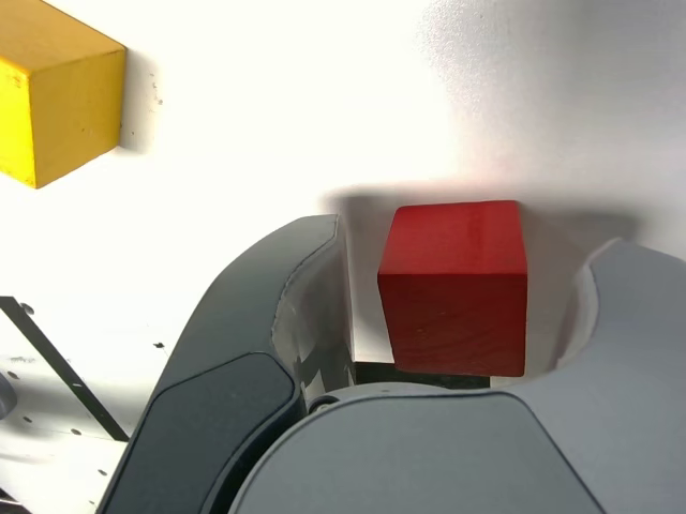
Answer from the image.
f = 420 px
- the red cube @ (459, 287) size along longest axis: 2 inches
